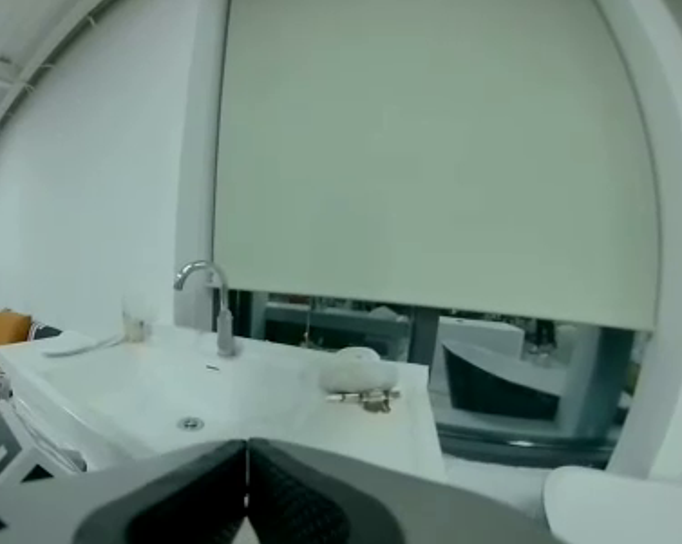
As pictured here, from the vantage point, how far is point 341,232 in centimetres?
87.6

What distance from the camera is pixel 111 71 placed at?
880 millimetres

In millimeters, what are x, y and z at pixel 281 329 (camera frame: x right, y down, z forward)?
(-329, 330, 1504)

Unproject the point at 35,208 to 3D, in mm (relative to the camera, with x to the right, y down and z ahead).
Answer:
(-1784, -463, 969)

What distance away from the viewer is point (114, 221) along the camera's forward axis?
0.831 metres

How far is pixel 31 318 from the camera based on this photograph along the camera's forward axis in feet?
3.149

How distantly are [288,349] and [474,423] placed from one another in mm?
964

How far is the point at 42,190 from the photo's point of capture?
95.8 centimetres

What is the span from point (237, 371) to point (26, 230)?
6.007ft

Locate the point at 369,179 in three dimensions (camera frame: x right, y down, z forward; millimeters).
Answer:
(96, -285, 864)

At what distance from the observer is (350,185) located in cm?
87.4

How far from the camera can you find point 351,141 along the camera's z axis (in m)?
0.875

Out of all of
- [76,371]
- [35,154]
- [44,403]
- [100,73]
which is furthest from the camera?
[35,154]

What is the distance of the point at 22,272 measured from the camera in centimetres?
99.1

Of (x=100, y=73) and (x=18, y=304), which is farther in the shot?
(x=18, y=304)

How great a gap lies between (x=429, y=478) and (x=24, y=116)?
305.3cm

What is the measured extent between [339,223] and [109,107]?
1.187m

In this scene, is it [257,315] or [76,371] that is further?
[257,315]

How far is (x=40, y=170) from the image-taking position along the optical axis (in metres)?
0.971

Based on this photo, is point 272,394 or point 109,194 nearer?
point 272,394

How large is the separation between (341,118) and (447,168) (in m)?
0.373

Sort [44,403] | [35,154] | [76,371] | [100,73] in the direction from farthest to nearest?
[35,154]
[100,73]
[76,371]
[44,403]

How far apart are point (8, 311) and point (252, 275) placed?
73.35 inches
